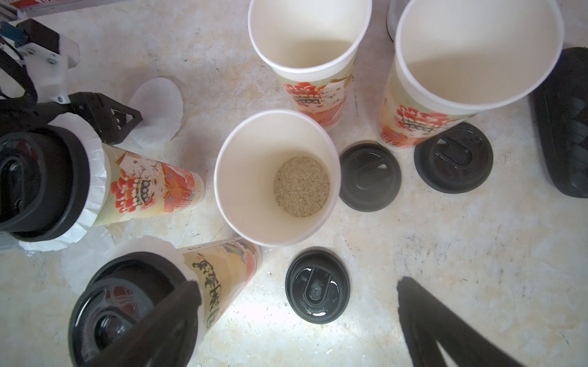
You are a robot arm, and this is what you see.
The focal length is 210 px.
> If I exchange the positions of the cup and the round black plastic lid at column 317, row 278, which way does the cup travel in this photo, right or left?
A: left
B: right
A: left
> After rotating the image 180 degrees, would the round black plastic lid be shown higher than the cup?
A: yes
B: no
A: yes
> If this photo were converted to a disparity image with closer points shown lighter, which would be darker, the round black plastic lid or the cup?
A: the round black plastic lid
B: the cup
A: the round black plastic lid
> Scanning this photo from bottom to top, which do you reach first, the round black plastic lid or the cup?
A: the round black plastic lid
B: the cup
A: the round black plastic lid
> If a marble started at the cup and rolled straight toward the right edge of the photo, would it cross the photo's centre line?
A: yes
B: no
B: no
